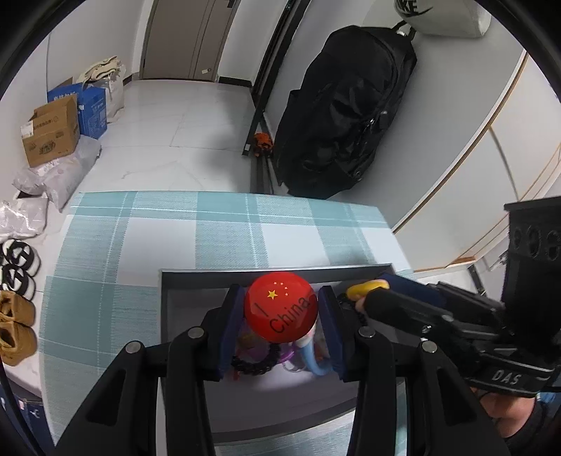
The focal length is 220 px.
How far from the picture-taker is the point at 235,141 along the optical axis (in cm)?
110.1

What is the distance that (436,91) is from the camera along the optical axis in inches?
9.91

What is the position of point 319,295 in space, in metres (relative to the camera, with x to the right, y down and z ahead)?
(0.022, 0.031, 0.114)

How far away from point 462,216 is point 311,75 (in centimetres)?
53.6

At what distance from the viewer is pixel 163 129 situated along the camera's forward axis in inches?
38.35

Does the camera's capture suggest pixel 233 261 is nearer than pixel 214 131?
Yes

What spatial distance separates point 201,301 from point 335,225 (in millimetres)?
193

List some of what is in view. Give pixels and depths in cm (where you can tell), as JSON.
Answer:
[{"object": "black bead bracelet", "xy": [257, 367]}, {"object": "checked worktop", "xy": [140, 238], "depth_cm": 17.4}, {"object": "red badge", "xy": [280, 307], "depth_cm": 11.1}]

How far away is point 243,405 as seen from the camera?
122 mm

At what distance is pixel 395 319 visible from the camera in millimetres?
96

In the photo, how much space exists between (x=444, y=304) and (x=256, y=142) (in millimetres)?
1054

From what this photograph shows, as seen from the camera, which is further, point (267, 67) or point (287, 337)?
point (267, 67)

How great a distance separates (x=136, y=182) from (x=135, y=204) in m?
0.71

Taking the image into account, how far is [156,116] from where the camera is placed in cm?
103.9

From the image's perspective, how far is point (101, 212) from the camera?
0.17m

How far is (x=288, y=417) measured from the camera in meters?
0.12

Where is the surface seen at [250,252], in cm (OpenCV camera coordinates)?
(-2.9, 1.2, 21.0)
